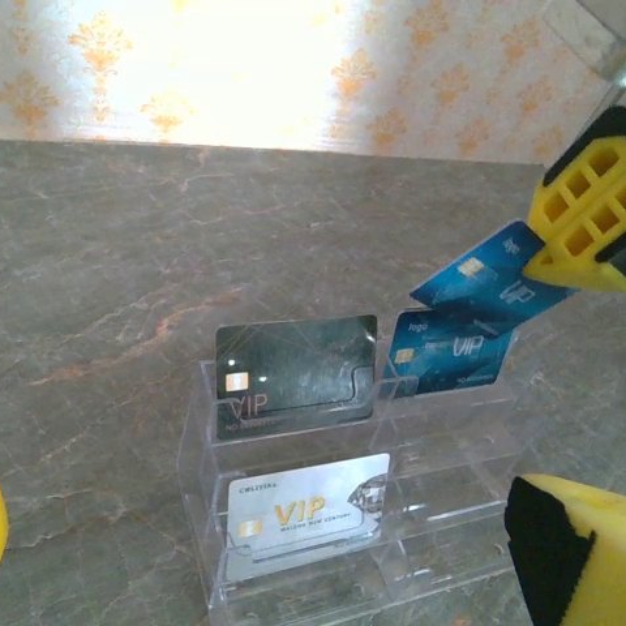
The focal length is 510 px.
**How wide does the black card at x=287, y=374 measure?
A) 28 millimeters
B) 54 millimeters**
B)

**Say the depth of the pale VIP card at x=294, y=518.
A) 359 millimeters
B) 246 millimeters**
B)

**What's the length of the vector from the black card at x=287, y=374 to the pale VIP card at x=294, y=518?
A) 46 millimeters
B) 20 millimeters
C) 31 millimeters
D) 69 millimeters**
D)

